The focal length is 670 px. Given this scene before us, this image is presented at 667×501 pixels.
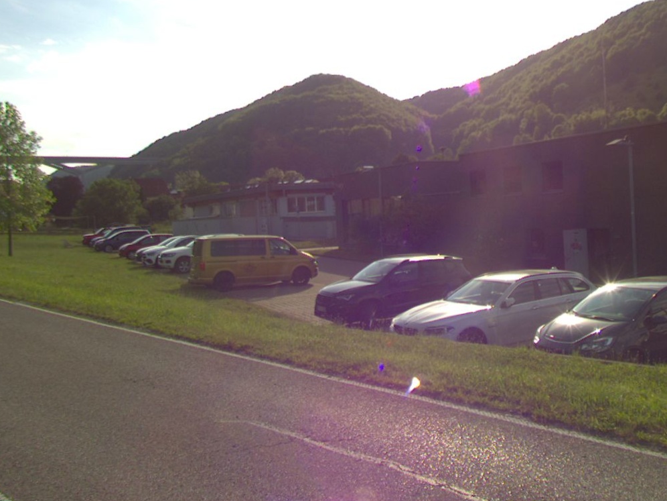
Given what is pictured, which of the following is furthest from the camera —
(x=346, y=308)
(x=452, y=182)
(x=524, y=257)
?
(x=452, y=182)

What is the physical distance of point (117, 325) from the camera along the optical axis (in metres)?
10.1

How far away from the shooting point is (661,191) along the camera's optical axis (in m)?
22.3

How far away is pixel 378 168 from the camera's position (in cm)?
3515

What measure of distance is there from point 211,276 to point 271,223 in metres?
39.8

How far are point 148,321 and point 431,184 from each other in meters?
27.8

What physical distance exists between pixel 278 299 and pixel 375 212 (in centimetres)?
1938

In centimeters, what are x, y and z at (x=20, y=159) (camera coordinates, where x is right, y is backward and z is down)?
(-1605, -3624, -464)

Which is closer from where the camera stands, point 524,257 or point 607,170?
point 607,170

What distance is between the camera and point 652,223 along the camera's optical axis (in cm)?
2265

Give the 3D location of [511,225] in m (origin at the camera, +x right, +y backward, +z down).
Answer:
(8.08, -29.52, -1.08)

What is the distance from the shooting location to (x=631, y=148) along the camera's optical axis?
67.0 feet

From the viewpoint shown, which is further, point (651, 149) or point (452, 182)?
point (452, 182)

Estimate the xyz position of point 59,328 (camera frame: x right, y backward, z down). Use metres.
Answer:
(-3.72, -9.75, 1.03)

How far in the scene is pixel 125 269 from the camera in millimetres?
36472

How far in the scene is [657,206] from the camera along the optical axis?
2241 centimetres

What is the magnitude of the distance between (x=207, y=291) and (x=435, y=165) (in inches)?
639

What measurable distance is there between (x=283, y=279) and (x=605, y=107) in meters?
23.4

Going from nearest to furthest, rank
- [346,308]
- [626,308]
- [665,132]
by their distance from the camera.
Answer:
[626,308]
[346,308]
[665,132]

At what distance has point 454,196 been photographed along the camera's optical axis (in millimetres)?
33159

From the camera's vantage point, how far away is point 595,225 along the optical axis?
2516cm

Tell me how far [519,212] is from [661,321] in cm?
1958

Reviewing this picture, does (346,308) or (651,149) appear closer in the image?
(346,308)
